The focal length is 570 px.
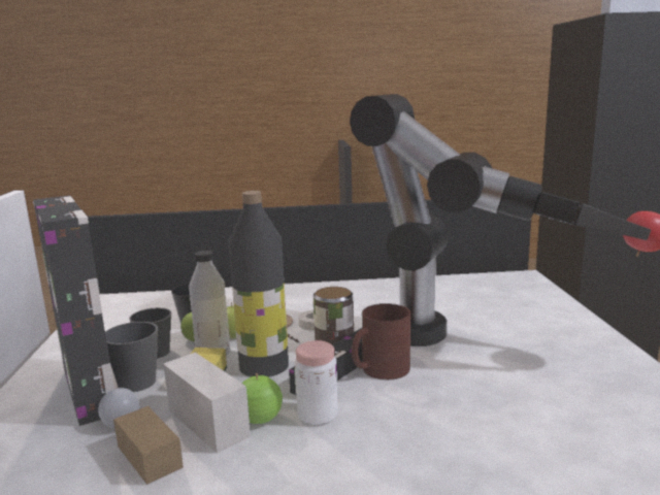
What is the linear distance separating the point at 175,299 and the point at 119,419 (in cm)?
39.3

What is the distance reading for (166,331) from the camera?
104.4cm

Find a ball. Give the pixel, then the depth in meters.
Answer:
(117,405), 0.812 meters

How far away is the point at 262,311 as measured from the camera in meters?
0.934

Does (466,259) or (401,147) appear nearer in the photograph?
(401,147)

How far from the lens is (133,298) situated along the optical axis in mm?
1354

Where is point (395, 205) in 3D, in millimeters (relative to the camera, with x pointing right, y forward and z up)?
(118, 1026, 75)

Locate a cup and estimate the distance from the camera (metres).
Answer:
(133,356), 0.909 metres

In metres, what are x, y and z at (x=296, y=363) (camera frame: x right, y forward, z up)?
(-0.048, 0.817, -0.167)

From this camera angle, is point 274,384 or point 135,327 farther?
point 135,327

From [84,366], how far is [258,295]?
0.909 feet

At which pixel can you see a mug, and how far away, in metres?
(384, 341), 0.926 metres

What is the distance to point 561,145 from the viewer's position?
78.18 inches

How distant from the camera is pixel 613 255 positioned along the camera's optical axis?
74.10 inches

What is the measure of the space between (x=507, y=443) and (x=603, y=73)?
1.364 m

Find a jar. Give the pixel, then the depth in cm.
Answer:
(316, 383), 80.2 cm

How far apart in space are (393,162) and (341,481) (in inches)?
21.30

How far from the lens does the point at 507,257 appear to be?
151.6cm

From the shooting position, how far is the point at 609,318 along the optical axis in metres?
1.946

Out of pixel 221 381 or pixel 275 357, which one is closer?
pixel 221 381

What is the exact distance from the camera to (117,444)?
79.8 centimetres
